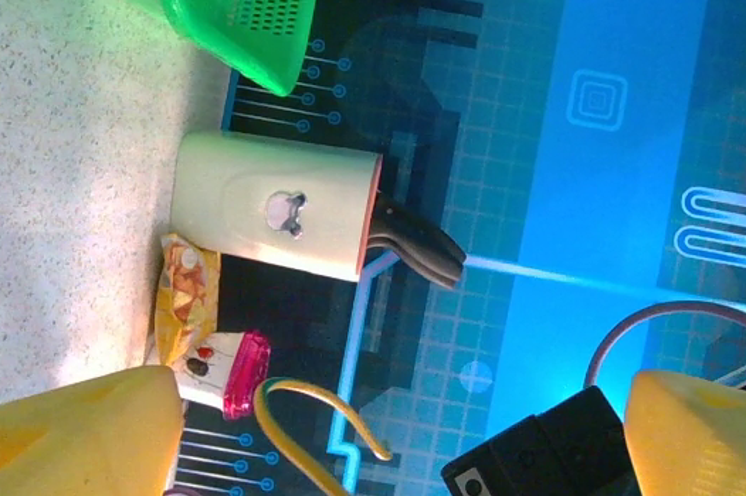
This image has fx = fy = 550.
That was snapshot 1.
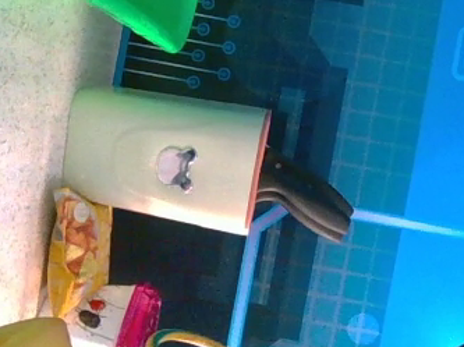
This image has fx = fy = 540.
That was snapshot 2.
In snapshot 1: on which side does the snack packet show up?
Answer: Left.
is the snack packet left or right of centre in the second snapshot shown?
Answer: Left.
